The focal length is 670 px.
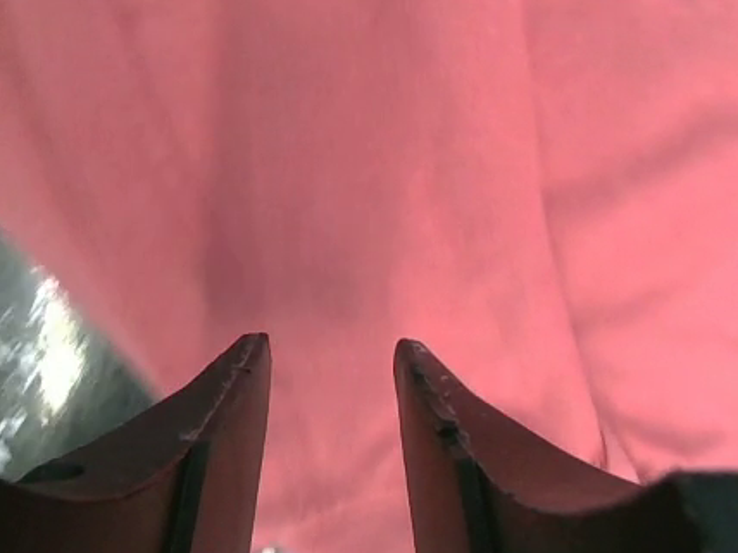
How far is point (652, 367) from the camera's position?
0.656ft

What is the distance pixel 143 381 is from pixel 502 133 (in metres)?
0.115

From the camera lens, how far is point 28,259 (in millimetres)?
164

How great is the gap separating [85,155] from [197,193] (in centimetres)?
2.8

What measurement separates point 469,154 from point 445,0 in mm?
37

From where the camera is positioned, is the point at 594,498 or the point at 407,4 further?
the point at 407,4

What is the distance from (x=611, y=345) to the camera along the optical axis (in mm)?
194

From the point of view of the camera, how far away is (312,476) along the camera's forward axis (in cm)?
20.0

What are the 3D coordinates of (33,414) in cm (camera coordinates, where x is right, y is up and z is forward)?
(-9.1, -3.7, 17.8)

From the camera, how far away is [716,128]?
0.185 metres

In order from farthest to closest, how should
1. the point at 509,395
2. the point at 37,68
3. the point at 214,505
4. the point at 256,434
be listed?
the point at 509,395
the point at 37,68
the point at 256,434
the point at 214,505

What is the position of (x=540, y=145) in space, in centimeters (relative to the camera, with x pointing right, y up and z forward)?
(4.4, 3.4, 17.5)

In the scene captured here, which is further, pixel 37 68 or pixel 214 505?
pixel 37 68

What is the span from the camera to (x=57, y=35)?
5.84 inches

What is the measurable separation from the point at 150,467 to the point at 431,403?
4.5 centimetres

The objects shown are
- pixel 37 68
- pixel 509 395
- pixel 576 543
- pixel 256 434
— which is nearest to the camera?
pixel 576 543

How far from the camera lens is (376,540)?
0.699ft

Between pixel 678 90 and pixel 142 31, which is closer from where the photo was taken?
pixel 142 31

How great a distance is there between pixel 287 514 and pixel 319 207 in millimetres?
96

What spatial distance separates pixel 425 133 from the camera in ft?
0.547

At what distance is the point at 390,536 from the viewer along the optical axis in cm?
21.4

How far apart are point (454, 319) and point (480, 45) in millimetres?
71

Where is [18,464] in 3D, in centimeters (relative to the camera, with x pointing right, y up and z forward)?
(-9.8, -5.2, 18.2)
